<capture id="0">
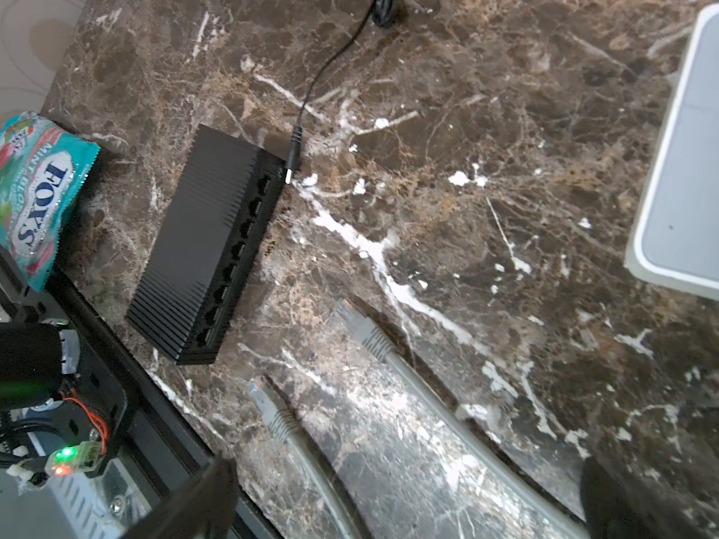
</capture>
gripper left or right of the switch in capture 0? right
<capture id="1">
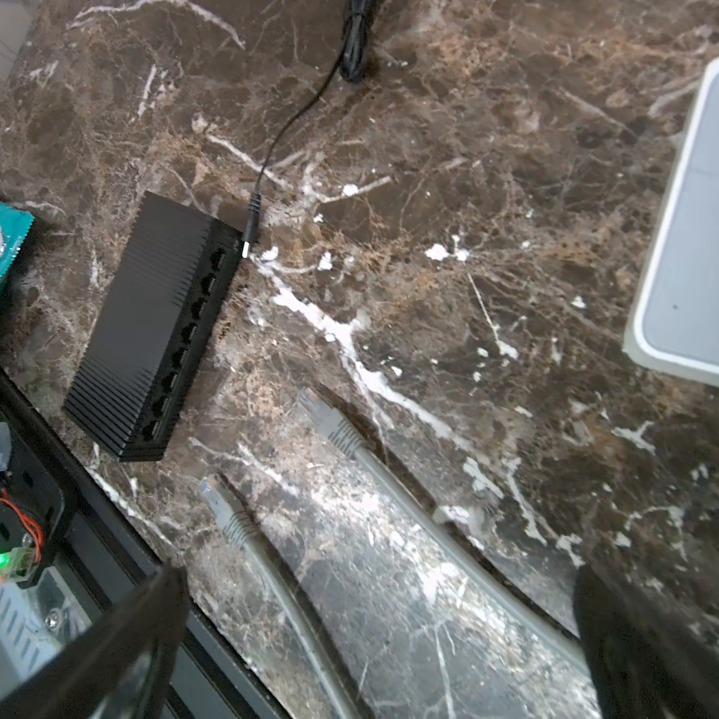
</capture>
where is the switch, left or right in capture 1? left
